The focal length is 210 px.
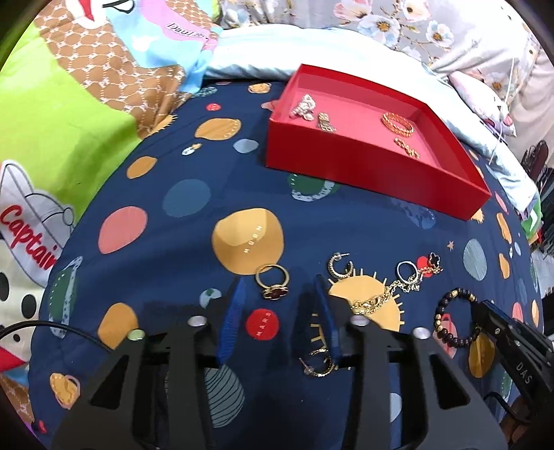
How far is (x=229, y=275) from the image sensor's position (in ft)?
0.426

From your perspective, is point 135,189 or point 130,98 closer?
point 135,189

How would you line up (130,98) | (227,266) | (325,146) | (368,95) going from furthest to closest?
(368,95) → (130,98) → (325,146) → (227,266)

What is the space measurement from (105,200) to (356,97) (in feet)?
1.277

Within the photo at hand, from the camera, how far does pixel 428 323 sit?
0.389 feet

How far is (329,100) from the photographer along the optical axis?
0.290 m

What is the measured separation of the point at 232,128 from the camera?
221 millimetres

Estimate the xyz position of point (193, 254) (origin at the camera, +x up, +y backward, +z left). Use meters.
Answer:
(-0.019, -0.133, 0.055)

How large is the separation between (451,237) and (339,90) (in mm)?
289

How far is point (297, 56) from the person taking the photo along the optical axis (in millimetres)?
342

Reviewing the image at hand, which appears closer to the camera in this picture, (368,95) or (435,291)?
(435,291)

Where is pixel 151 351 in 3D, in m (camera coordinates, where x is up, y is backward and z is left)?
(-0.048, -0.059, 0.047)

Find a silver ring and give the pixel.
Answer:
(405, 271)

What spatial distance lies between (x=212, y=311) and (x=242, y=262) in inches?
2.09

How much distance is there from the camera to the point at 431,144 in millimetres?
256

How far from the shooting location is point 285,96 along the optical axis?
189mm

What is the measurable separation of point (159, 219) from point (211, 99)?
229 mm

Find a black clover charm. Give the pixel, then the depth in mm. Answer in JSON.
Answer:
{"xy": [433, 260], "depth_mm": 147}

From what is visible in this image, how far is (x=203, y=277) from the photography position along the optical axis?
12.6 cm
